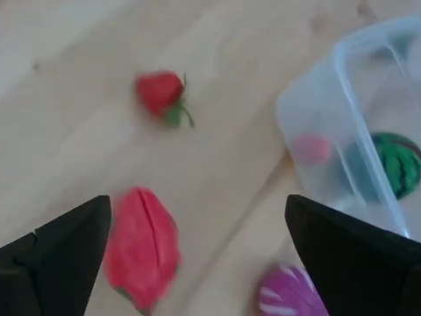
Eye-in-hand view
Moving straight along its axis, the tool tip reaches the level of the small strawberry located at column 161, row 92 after 110 mm.
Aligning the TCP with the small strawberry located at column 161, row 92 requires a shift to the left.
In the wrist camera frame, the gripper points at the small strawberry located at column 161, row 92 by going up.
